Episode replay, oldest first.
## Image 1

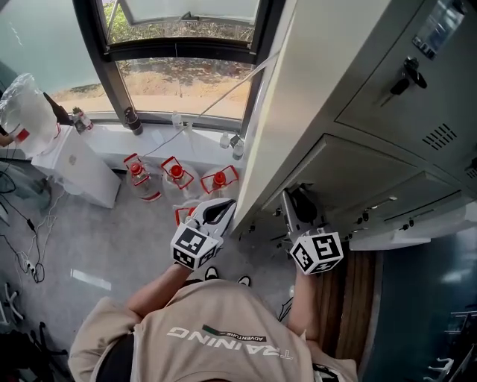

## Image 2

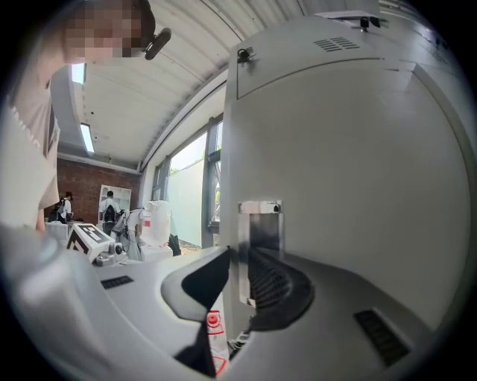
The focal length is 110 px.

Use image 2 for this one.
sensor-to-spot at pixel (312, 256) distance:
3.4 in
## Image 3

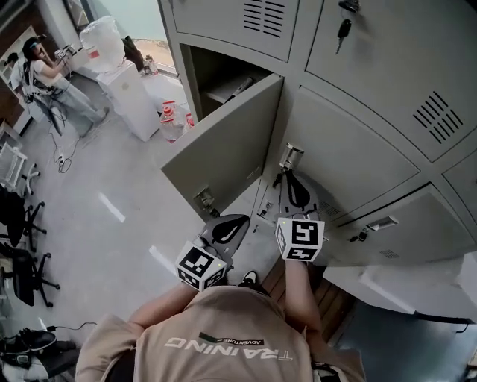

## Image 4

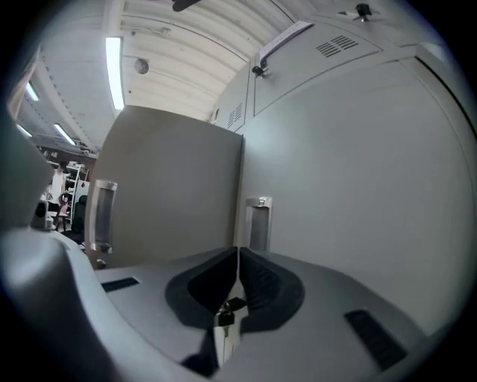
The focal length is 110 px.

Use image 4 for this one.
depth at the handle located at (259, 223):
5.6 in
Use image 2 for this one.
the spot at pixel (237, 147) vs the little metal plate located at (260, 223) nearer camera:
the little metal plate located at (260, 223)
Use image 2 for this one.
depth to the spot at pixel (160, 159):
100.9 in
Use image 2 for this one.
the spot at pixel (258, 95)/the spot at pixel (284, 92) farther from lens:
the spot at pixel (258, 95)
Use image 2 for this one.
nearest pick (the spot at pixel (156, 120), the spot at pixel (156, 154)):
the spot at pixel (156, 120)
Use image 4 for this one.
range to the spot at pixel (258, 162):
6.8 in
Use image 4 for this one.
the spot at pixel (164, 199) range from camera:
6.0 in
